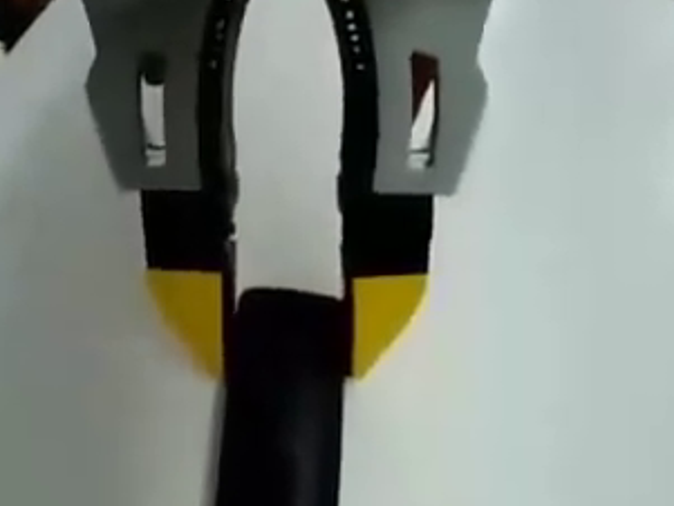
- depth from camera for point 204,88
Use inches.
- Approx. 4 in.
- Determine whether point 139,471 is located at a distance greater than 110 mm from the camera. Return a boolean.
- True
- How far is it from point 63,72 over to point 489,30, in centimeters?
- Approx. 28 cm.
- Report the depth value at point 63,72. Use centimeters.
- Approx. 22 cm.
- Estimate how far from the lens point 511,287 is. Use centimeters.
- Approx. 19 cm.
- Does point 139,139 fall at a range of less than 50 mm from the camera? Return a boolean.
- False
